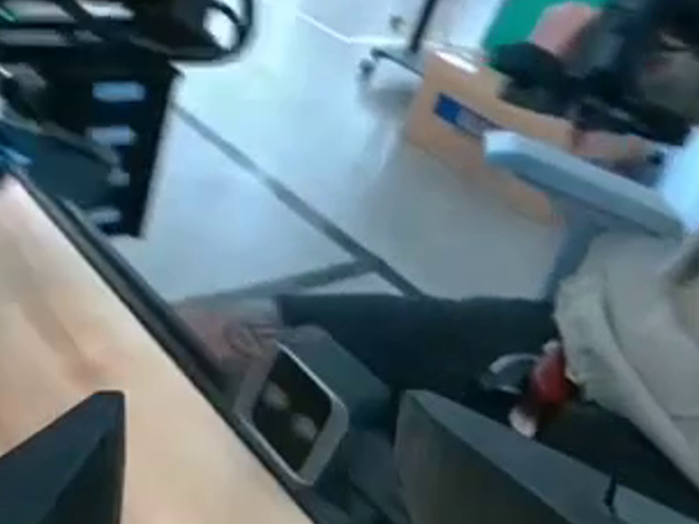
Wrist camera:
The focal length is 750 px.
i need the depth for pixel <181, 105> 302.5 centimetres.
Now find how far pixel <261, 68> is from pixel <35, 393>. 357.8 centimetres.
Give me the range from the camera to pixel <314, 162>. 294.2 centimetres.
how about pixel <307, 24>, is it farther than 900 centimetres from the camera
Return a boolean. False
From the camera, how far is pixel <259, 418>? 30.4 centimetres.
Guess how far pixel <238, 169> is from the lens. 267.1 centimetres.
